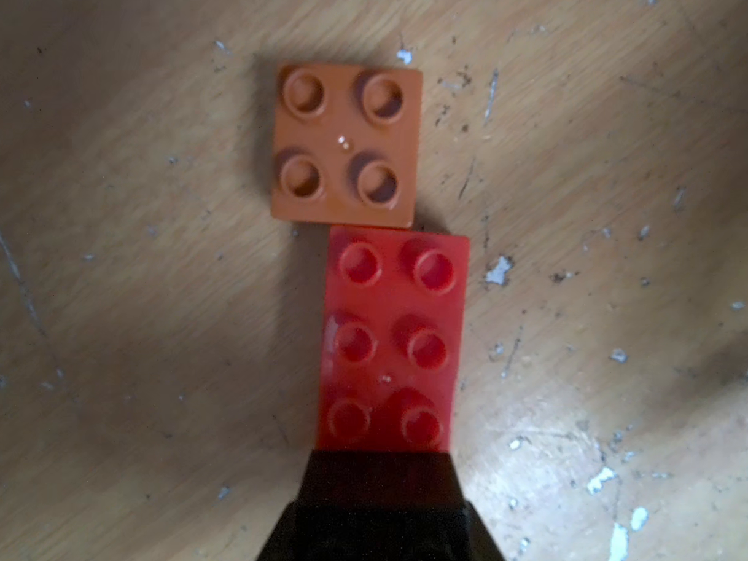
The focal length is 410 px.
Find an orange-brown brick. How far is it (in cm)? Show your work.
Pixel: (346, 110)
Edge pixels: (274, 139), (417, 149)
Apparent size = √((417 − 274)² + (149 − 139)²) = 143 px
Actual size ≈ 2.9 cm
Depth = focal length × actual size ÷ apparent size = 410 × 2.9 ÷ 143 = 8.3 cm
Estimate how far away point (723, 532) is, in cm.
11.2
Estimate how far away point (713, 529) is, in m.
0.11
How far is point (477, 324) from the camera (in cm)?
10.4
